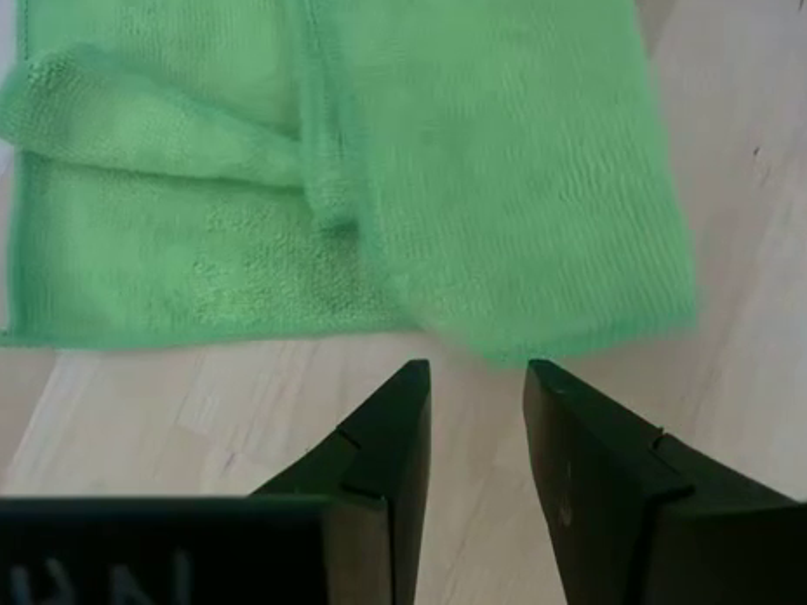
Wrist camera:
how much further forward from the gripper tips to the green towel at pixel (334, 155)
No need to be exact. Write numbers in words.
Seventy-one millimetres
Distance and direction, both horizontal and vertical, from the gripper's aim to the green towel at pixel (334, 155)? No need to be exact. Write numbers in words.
Thirty-six millimetres to the left, then thirty-eight millimetres up
